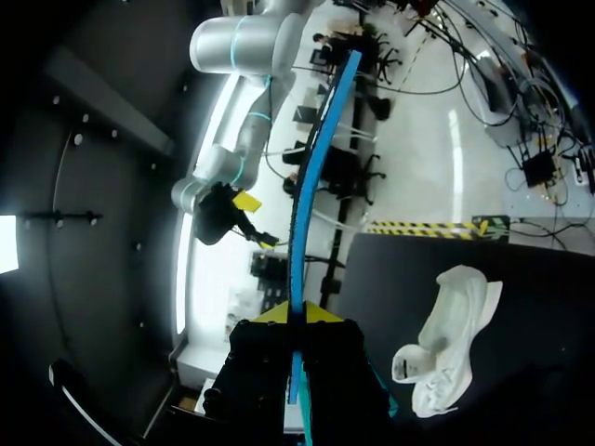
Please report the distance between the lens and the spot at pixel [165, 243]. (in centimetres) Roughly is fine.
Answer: 265
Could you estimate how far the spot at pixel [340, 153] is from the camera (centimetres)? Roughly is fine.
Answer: 245
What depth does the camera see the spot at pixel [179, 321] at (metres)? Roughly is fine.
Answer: 2.60
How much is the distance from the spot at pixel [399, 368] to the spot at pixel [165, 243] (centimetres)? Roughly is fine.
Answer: 336
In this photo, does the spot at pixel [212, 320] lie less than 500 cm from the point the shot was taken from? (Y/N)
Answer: Y
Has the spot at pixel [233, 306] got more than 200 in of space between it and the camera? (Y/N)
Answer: N
